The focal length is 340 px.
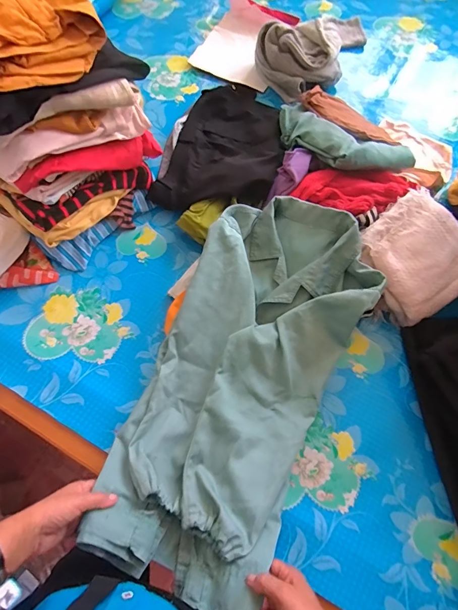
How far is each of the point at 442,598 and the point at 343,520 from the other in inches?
6.72

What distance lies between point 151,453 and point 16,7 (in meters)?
0.675

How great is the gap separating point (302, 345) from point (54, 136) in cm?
56.0

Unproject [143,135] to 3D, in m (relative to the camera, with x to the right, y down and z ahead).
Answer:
(-0.175, -0.348, 0.705)

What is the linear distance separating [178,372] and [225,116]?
66.1cm

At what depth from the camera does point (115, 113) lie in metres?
0.636

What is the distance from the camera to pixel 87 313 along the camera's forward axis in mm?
720

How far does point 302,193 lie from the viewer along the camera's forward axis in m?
0.686

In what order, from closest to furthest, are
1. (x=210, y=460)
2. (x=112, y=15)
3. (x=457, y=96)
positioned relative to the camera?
(x=210, y=460) → (x=457, y=96) → (x=112, y=15)

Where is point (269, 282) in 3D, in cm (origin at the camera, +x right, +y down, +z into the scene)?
(8.1, -4.5, 68.3)

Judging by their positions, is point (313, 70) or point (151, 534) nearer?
point (151, 534)

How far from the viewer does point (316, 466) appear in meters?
0.606

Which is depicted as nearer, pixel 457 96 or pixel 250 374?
pixel 250 374

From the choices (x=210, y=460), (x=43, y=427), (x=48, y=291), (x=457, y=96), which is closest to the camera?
(x=210, y=460)

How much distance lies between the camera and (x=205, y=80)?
956mm

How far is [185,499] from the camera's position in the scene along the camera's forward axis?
51.9 cm

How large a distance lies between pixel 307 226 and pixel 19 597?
2.194ft

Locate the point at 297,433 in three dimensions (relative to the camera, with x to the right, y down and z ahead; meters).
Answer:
(0.115, 0.216, 0.578)

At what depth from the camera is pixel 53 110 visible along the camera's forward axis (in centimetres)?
54.5

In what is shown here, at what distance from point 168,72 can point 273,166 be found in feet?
1.567

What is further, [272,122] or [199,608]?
[272,122]

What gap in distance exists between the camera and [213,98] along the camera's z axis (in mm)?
894

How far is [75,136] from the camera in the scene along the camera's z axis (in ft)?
2.000
